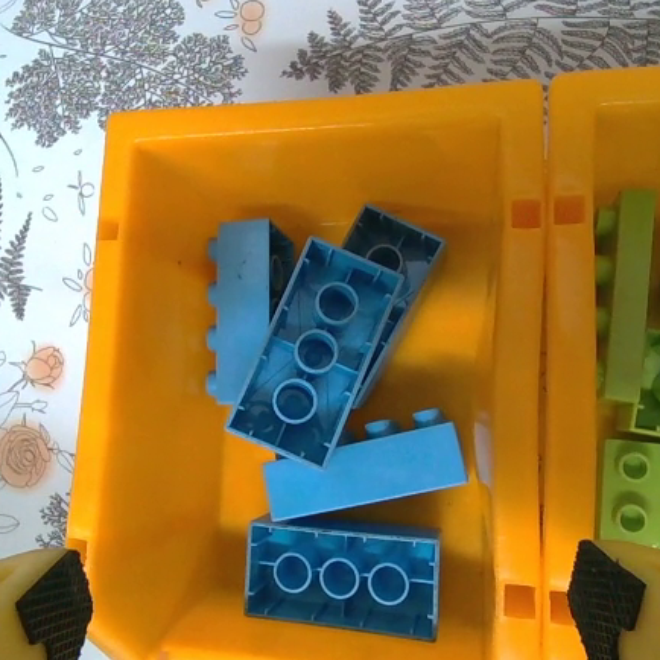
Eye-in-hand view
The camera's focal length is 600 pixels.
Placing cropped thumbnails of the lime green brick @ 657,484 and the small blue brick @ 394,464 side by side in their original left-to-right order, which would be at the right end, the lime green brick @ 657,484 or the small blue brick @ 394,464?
the lime green brick

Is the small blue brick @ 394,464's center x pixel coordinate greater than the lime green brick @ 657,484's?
no

